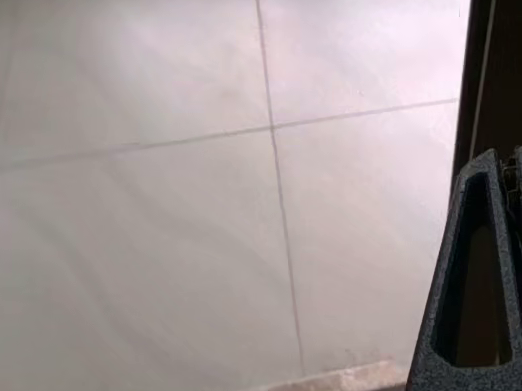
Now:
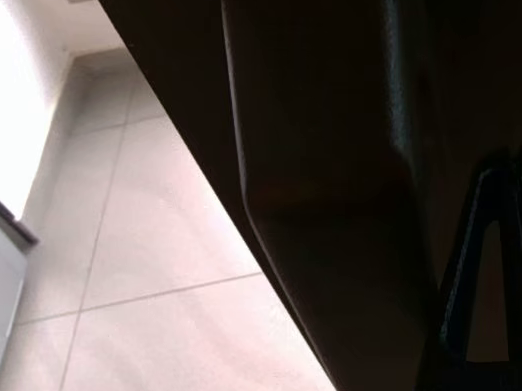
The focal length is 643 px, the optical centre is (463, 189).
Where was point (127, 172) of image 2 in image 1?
[25, 38]
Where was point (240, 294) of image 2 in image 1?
[159, 160]
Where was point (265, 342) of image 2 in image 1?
[184, 205]
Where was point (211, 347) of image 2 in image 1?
[130, 208]
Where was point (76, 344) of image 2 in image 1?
out of view
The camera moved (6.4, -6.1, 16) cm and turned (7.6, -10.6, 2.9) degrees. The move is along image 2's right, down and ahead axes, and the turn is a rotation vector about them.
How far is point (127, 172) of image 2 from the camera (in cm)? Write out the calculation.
Same point in image 1: (25, 38)
Lens distortion: too large to triangulate
Estimated depth ~ 159.5 cm
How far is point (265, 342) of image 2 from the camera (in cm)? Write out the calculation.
Same point in image 1: (184, 205)
Lens distortion: small
Without the rotation = (184, 205) rotated by (-7.6, 10.6, -2.9) degrees = (317, 298)
Shift in x = 317 - 265 = 52 px
Pixels from centre = 317 - 463 = -146 px
Depth = (focal length * move right - pixels from centre * move ahead) / shift = (643 * 6.4 - (-146) * 16) / 52 = (4115.2 - (-2336)) / 52 = 6451.2 / 52 = 124.1 cm
